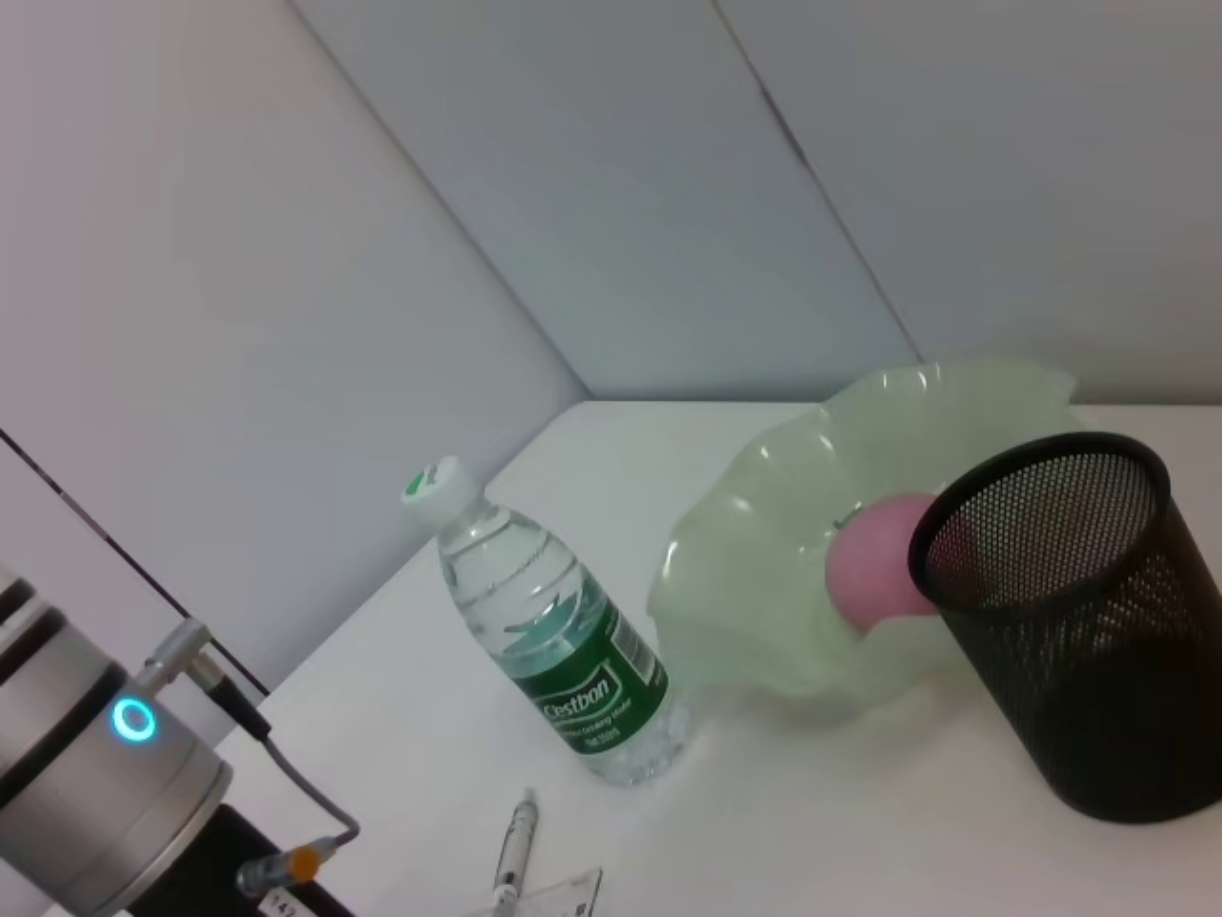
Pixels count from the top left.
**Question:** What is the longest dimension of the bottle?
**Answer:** Roughly 18.0 cm.

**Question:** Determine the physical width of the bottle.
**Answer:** Roughly 5.6 cm.

